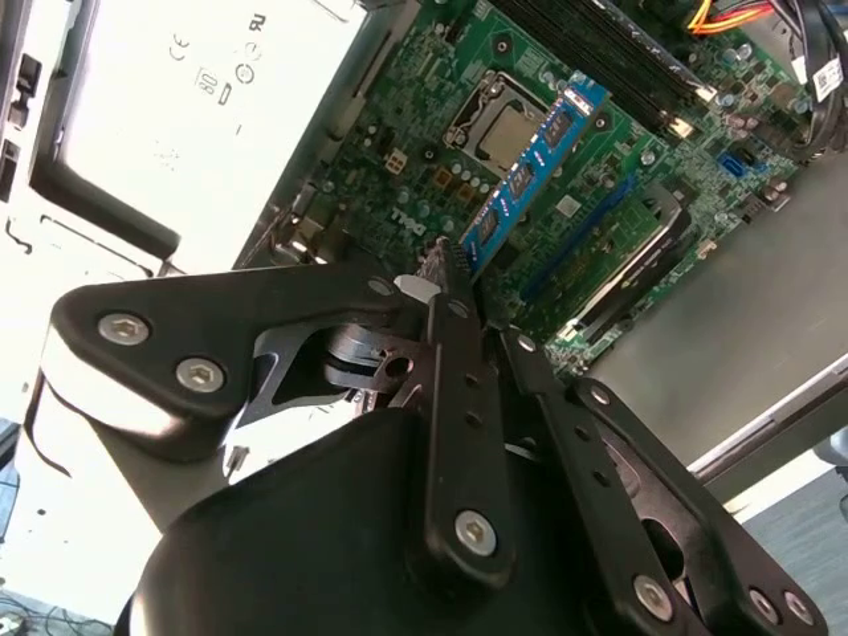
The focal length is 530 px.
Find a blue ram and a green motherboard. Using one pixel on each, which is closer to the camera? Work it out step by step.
Blue ram: at (538, 164), depth ≈ 14.8 cm
Green motherboard: at (399, 146), depth ≈ 33.3 cm
Compare the depths: 14.8 < 33.3
Closer to the camera: blue ram
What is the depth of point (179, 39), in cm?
17.8
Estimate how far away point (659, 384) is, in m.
0.342
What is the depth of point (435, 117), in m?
0.322
